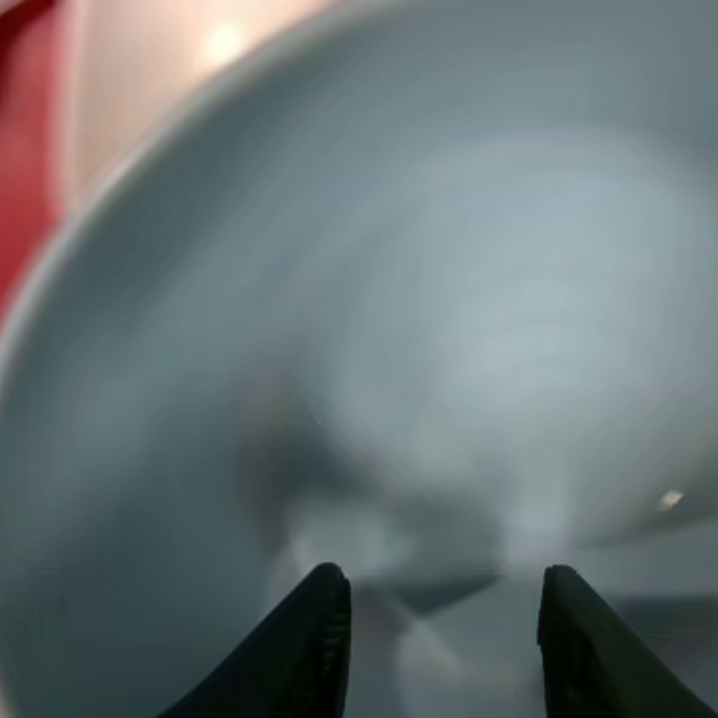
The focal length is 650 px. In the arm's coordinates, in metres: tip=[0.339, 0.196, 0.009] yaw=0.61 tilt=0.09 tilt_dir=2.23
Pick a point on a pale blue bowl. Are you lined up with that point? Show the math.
Pale blue bowl: pixel (611, 300)
Going straight down, the gripper lands at: (442, 530)
Error right in the picture ≈ 0.025 m
Error up in the picture ≈ 0.040 m
Picture right, in the arm's axes = (cos(yaw), sin(yaw)) = (cos(0.61), sin(0.61)) = (0.820, 0.573)
Picture up, in the arm's axes = (-sin(yaw), cos(yaw)) = (-0.573, 0.820)
Move = error right × picture right + error up × picture up = 0.025 × (0.820, 0.573) + 0.040 × (-0.573, 0.820) = (-0.002, 0.047) m
New position = tip + move = (0.339, 0.196) + (-0.002, 0.047) = (0.337, 0.243) m
Distance to move = √((-0.002)² + 0.047²) = 0.047 m
Lined up (within 0.02 m)? 0.047 ≥ 0.02, so no
